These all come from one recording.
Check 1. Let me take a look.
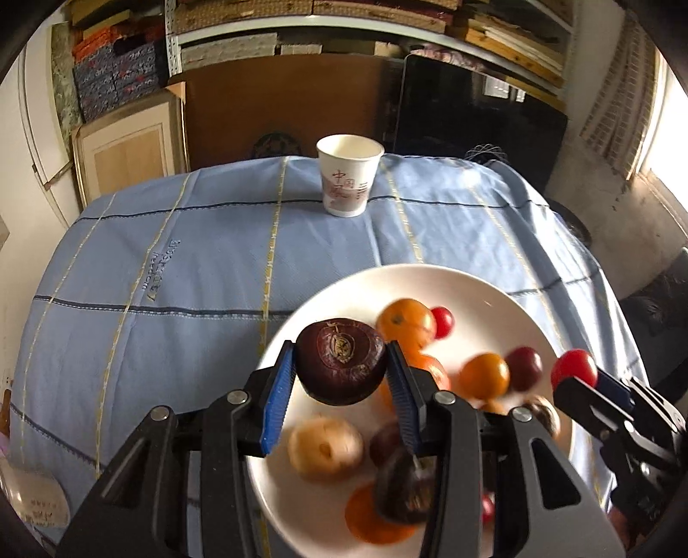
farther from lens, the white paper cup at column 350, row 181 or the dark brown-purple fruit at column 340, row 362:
the white paper cup
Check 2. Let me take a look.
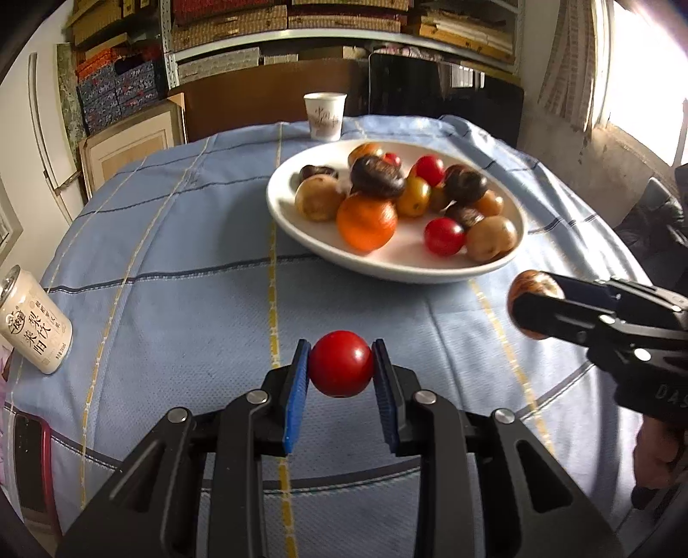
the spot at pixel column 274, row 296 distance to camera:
7.4 inches
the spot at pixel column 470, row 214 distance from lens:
8.3 inches
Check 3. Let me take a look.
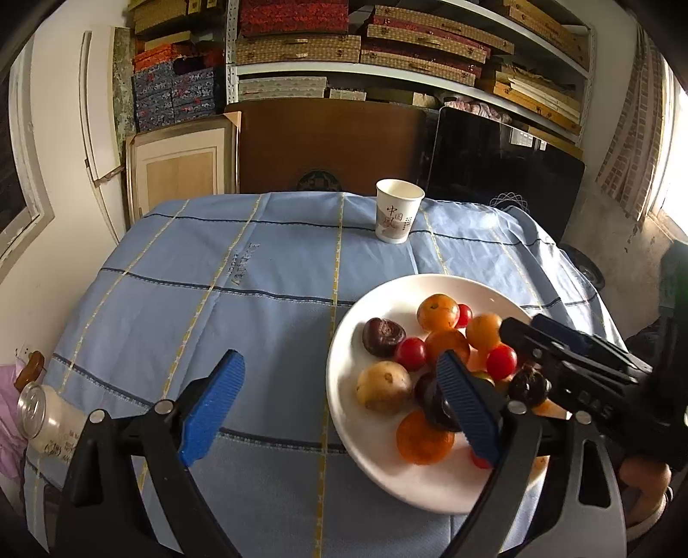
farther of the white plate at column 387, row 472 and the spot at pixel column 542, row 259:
the spot at pixel column 542, row 259
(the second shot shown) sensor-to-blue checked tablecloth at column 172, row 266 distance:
8.2 inches
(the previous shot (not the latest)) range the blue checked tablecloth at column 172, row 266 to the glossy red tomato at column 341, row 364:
7.6 inches
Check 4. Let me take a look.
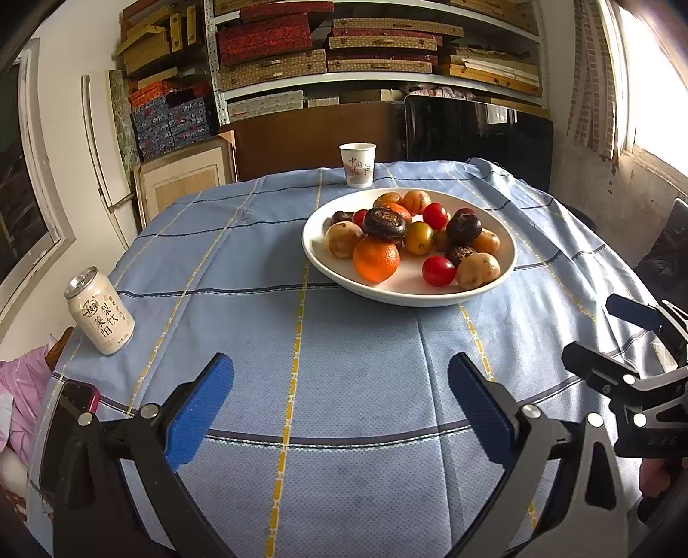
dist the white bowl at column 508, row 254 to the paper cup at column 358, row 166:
13.1 inches
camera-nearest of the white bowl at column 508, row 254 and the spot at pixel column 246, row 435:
the spot at pixel column 246, row 435
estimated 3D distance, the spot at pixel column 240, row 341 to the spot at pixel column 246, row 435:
3.7 inches
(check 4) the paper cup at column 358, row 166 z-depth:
18.8 inches
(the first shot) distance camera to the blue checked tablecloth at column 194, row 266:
9.8 inches
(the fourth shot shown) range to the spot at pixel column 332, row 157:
48.6 inches
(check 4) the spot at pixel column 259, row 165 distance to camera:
47.9 inches
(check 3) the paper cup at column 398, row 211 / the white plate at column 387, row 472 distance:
12.7 inches
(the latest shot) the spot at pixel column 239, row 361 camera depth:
8.4 inches
